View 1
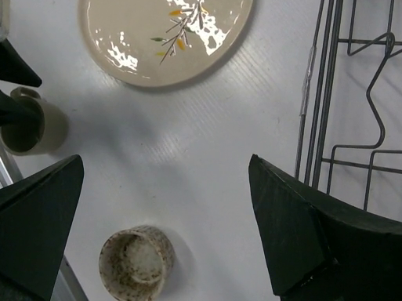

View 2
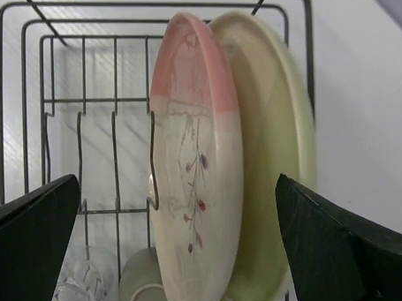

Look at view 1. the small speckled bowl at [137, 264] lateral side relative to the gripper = left
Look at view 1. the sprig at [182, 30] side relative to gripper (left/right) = right
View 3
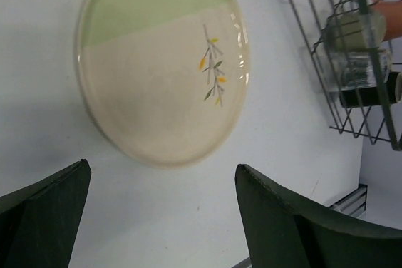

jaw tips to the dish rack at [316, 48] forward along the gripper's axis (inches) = 12.1
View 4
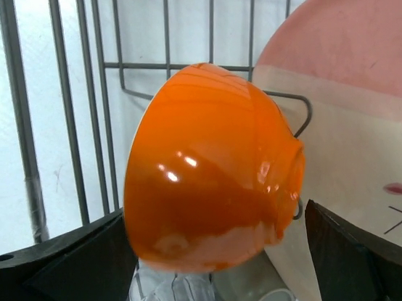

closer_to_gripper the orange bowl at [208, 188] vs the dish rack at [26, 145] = orange bowl
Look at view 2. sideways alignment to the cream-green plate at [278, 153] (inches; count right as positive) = +2.0
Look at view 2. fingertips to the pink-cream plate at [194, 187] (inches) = 2.5
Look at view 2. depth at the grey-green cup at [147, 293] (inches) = 11.4
